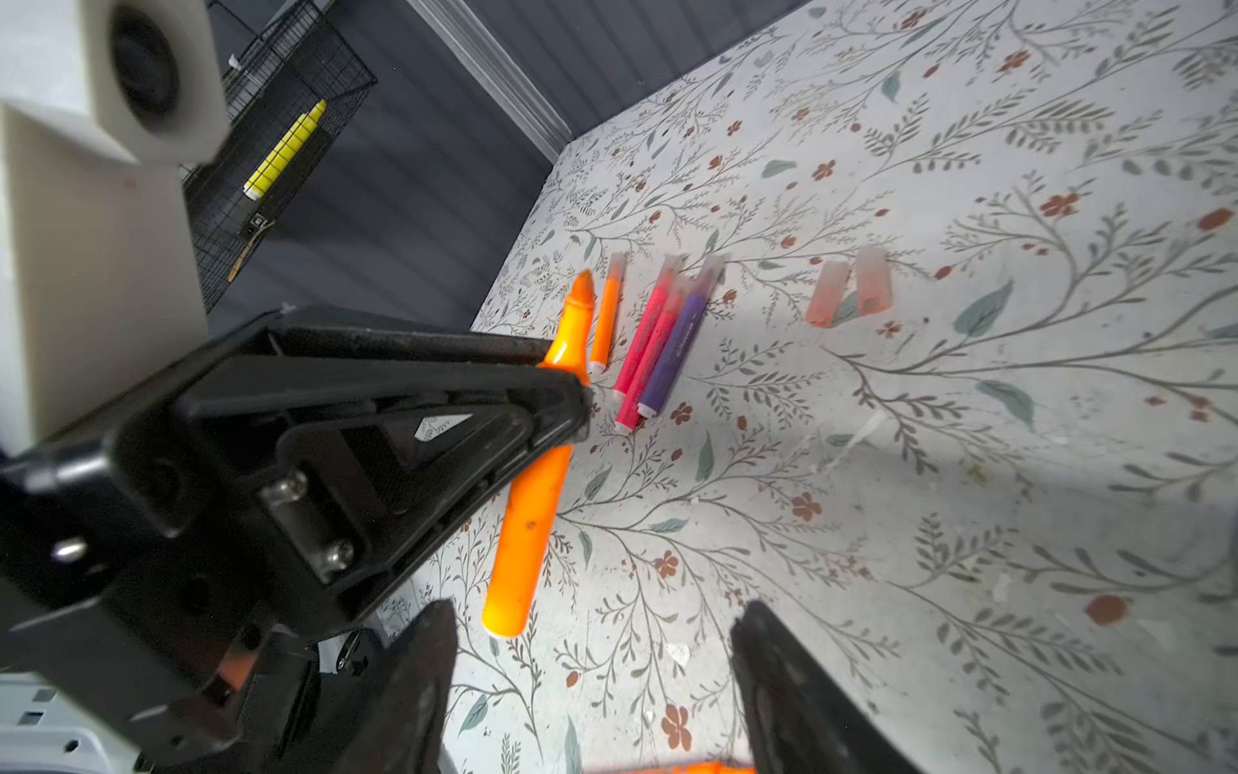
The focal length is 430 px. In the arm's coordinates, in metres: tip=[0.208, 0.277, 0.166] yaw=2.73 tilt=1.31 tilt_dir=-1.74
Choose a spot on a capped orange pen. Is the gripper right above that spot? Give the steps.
Capped orange pen: pixel (608, 315)
Where the gripper would land: (836, 709)
Offset right in the image ≈ -0.094 m
Offset up in the image ≈ 0.295 m
Image right, in the arm's axes = (cos(yaw), sin(yaw)) = (cos(2.73), sin(2.73)) = (-0.916, 0.400)
Image up, in the arm's axes = (-sin(yaw), cos(yaw)) = (-0.400, -0.916)
Move = offset right * image right + offset up * image up = -0.094 * (-0.916, 0.400) + 0.295 * (-0.400, -0.916) = (-0.032, -0.308) m
New position = tip + move = (0.208, 0.277) + (-0.032, -0.308) = (0.176, -0.031) m
Length of the move = sqrt((-0.032)^2 + (-0.308)^2) = 0.310 m
Lined up (within 0.02 m)? 0.310 >= 0.02, so no
